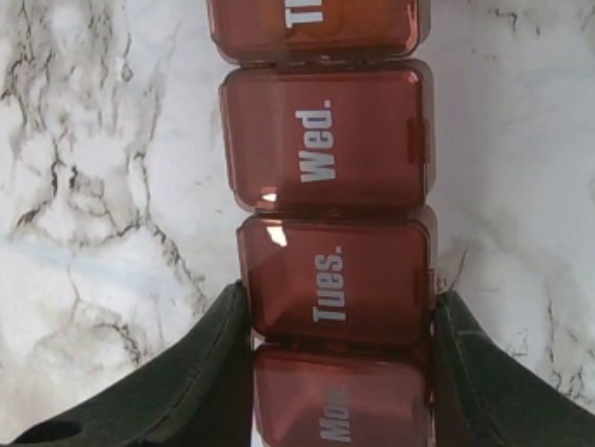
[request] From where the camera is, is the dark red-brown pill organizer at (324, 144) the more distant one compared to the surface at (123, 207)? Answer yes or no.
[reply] No.
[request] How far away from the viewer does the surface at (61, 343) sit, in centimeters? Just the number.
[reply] 23.1
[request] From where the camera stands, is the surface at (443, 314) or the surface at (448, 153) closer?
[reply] surface at (443, 314)
